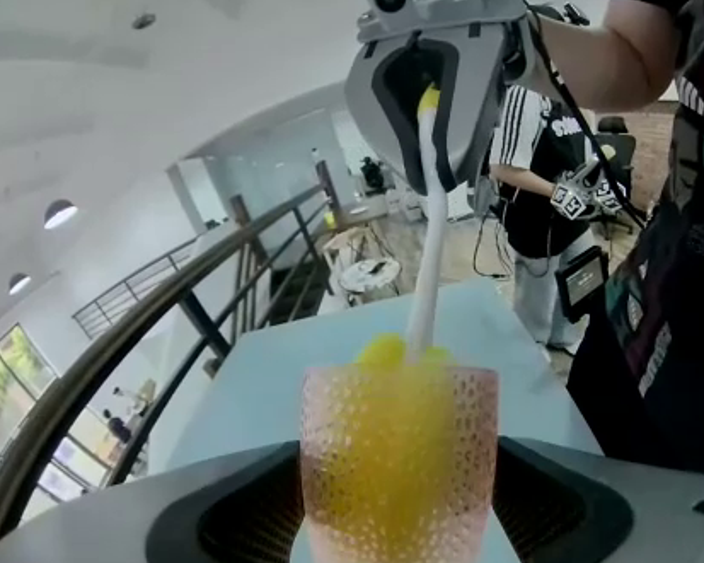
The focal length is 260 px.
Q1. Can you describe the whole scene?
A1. In the foreground, a pink cup with something yellow inside sits between gripper jaws, while a second gripper above holds a white stick that reaches into the cup. Behind them are a pale blue table, a dark metal railing and a bright indoor space with hanging lamps. People in dark clothing stand on the right, one of them wearing a top with striped sleeves.

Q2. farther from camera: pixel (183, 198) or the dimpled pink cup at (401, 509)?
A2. Pixel (183, 198).

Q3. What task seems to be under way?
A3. A white stick with yellow ends is being put into or taken out of a cup.

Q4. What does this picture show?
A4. A gripper camera's view of a textured, see-through pink cup between two jaws, with a white stick that has yellow ends reaching into it from another gripper above.

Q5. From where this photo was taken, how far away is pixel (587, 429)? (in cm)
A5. 23.6 centimetres.

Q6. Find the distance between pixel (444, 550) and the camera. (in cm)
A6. 5.1 centimetres.

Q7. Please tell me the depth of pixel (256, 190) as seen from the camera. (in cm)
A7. 494.1 centimetres.

